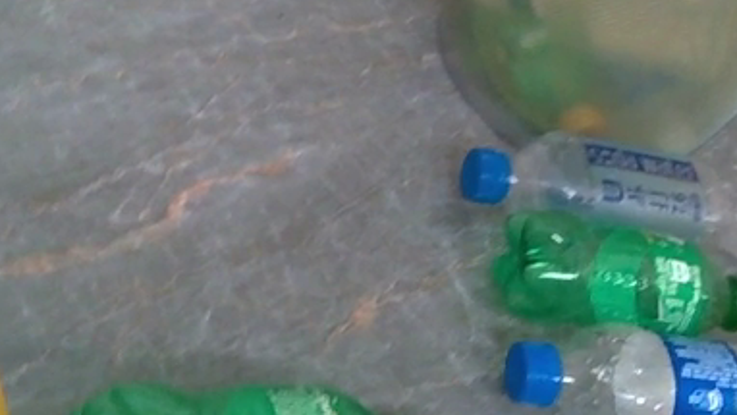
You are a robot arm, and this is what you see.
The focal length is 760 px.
(1) With the blue cap at <535, 363> in the right hand and the green bottle at <570, 271> in the left, each pinched across its width, which hand has the smaller gap between its fingers, left arm or right arm?
Solution: Right arm
(2) If the camera had to face the green bottle at <570, 271> squarely, which way would it rotate, left or right?
Solution: Right
(3) Compared with the green bottle at <570, 271>, is the blue cap at <535, 363> the object that calls for a wider grip from the robot hand?
Solution: No
